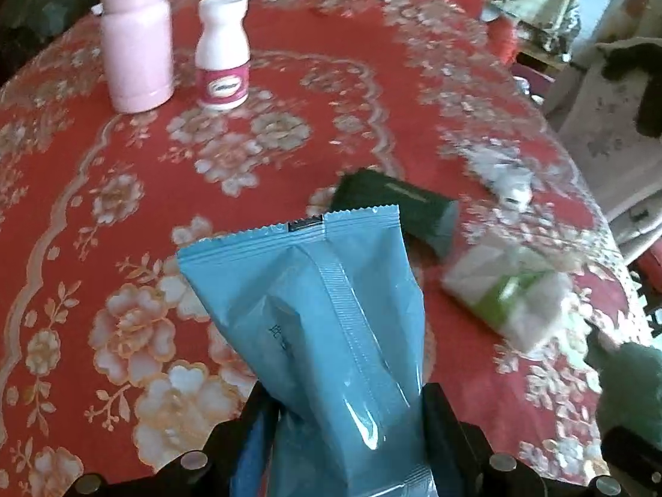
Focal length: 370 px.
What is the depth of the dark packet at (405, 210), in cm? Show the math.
Actual size ≈ 8.4 cm
Edge pixels: (340, 181), (452, 232)
Apparent size = √((452 − 340)² + (232 − 181)²) = 123 px
Depth = focal length × actual size / apparent size = 370 × 8.4 / 123 = 25.3 cm
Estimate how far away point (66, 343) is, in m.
0.170
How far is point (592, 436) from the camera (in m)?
0.207
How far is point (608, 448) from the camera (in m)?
0.139
